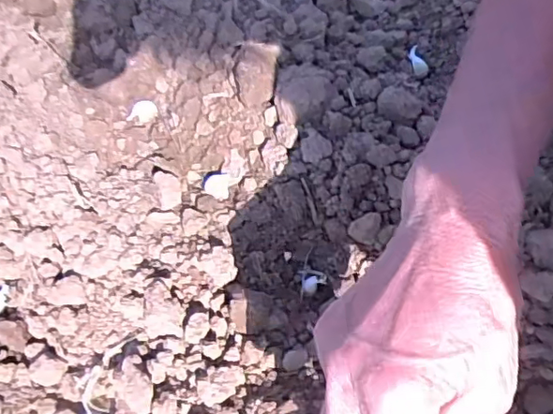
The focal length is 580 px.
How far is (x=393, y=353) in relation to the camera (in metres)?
0.209

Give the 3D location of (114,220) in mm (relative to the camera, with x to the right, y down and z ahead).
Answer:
(-113, 9, 404)

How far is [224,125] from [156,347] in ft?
0.576

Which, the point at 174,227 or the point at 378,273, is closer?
the point at 378,273

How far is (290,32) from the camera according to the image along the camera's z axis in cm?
47.0

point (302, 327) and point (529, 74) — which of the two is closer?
point (529, 74)

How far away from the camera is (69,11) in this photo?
0.533 m

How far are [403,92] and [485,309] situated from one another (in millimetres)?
233

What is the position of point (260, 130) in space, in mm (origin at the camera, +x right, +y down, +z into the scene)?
(-12, -58, 437)

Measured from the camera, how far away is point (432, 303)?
0.217 m

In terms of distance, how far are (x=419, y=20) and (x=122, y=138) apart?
26.5 cm

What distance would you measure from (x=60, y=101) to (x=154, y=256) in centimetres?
16.2

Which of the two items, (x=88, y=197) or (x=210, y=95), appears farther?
(x=210, y=95)

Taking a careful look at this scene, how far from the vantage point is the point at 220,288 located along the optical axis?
1.277 feet

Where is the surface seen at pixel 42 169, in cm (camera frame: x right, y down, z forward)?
(-17.3, -2.8, 42.8)

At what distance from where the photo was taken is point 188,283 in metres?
0.387

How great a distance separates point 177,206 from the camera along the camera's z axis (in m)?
0.423

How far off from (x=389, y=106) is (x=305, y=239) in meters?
0.114

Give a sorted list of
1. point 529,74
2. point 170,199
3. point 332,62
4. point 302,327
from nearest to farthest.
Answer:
point 529,74
point 302,327
point 170,199
point 332,62

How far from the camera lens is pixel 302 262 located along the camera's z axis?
0.412 m

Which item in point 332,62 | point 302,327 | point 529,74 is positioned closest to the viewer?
point 529,74

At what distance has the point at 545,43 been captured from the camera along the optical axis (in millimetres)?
229

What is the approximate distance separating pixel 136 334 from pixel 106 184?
0.111 m
